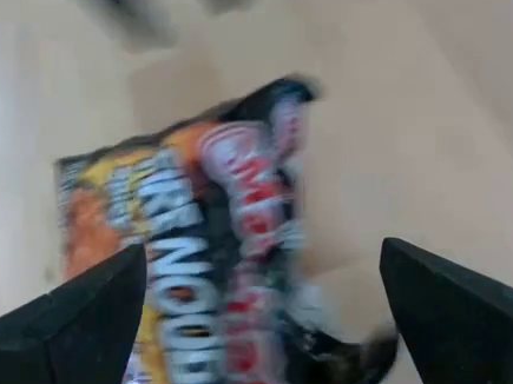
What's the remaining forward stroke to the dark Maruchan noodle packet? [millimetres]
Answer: 11 millimeters
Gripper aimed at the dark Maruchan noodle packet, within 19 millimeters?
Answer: no
